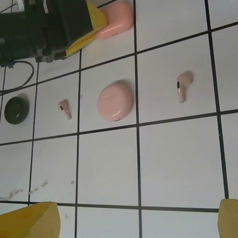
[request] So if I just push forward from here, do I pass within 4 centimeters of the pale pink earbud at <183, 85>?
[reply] nope
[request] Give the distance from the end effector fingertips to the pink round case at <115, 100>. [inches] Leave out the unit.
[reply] 9
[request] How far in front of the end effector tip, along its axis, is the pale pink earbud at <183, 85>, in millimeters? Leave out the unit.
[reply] 209
